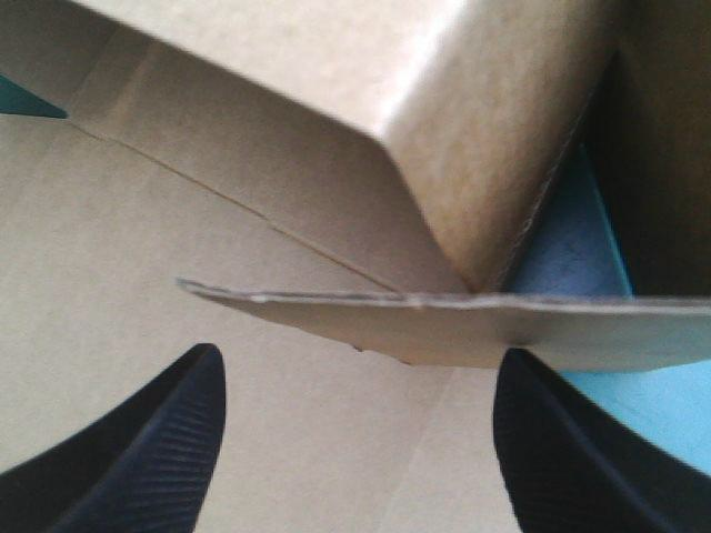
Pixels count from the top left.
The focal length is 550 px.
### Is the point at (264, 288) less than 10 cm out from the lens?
Nope

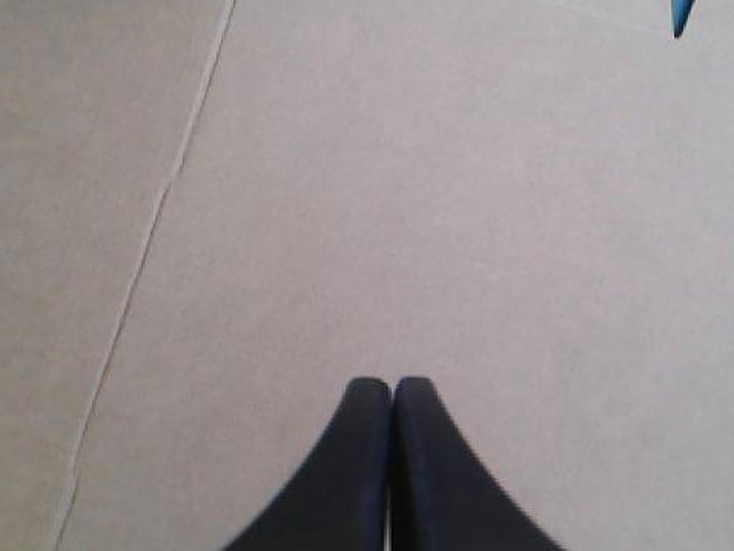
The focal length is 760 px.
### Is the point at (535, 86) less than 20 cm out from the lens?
Nope

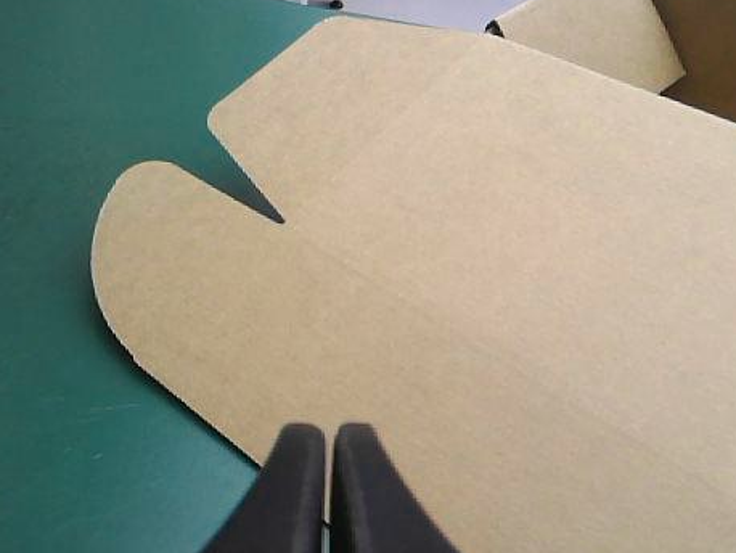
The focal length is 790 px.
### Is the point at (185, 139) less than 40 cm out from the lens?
Nope

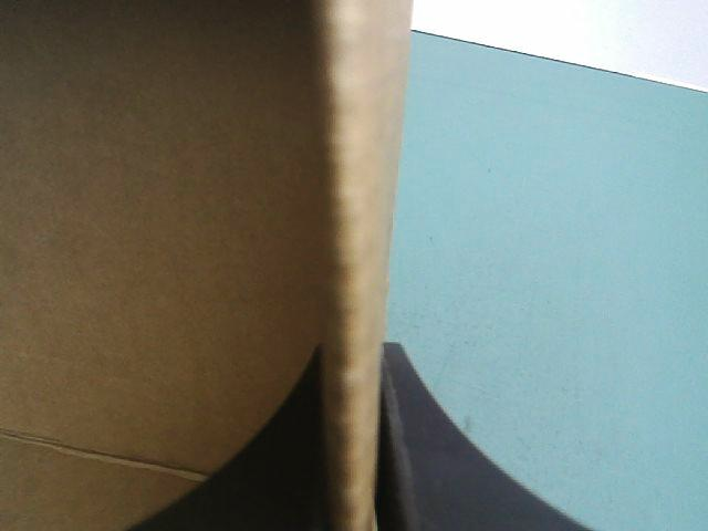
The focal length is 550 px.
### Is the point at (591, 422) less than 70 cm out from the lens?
Yep

